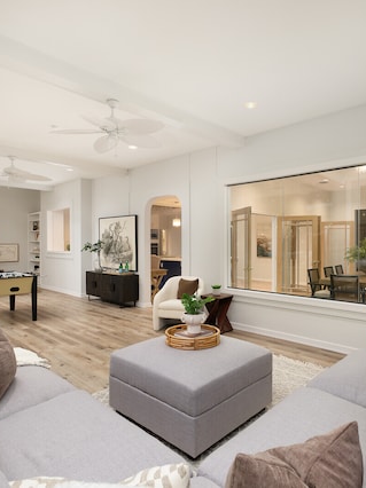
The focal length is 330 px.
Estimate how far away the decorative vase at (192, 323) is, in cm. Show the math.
Opposite edges: (181, 319), (205, 319)
Actual size ≈ 20.3 cm
Size in pixels = 205 − 181 = 24 px
Depth = focal length × actual size / size in pixels = 330 × 20.3 / 24 = 279.1 cm
